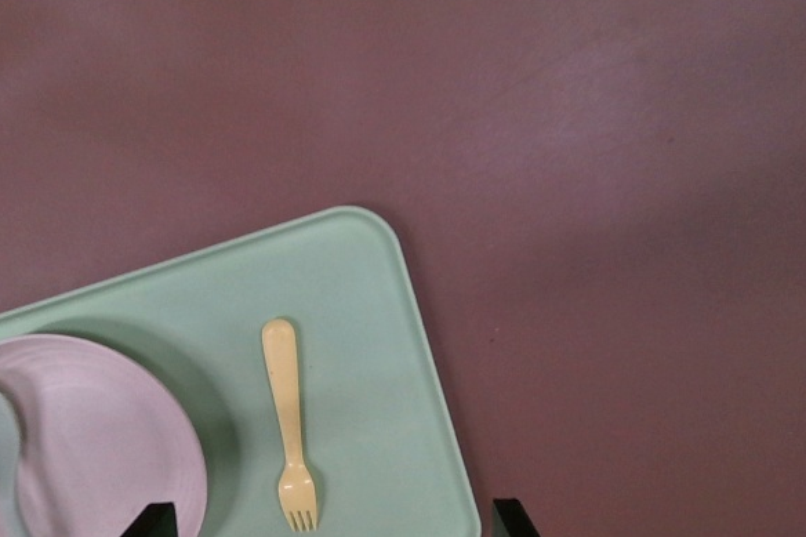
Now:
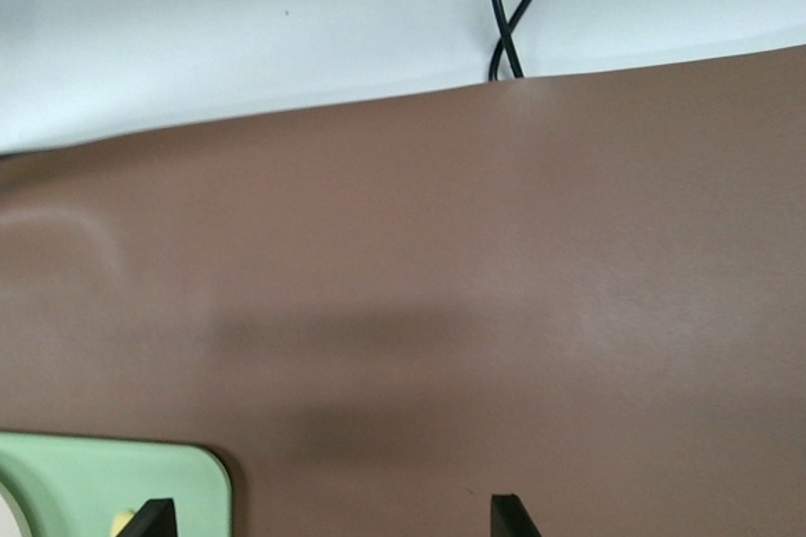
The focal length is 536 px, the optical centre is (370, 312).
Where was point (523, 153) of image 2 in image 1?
out of view
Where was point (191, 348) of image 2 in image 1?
[287, 98]
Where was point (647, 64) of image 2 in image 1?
out of view
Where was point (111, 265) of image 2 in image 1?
[135, 27]
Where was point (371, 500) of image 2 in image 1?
[565, 196]
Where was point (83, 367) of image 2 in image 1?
[149, 176]
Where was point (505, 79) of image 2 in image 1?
out of view
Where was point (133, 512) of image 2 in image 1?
[282, 321]
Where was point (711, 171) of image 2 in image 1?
out of view
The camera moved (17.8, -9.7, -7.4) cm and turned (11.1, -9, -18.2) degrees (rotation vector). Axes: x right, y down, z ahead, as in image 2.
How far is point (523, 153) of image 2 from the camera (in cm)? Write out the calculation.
Match in image 1: out of view, so can't triangulate
Estimated depth: about 37.2 cm
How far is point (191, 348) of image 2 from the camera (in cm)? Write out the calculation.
Match in image 1: (287, 98)
Lens distortion: small
Corrected for the turn = (287, 98) rotated by (-11.1, 9, 18.2) degrees = (424, 209)
Shift in x = 424 - 191 = 233 px
Pixels from centre = 424 - 370 = 54 px
Depth = (focal length * move right - pixels from centre * move ahead) / shift = (536 * 17.8 - 54 * (-7.4)) / 233 = (9540.8 - (-399.6)) / 233 = 9940.4 / 233 = 42.7 cm
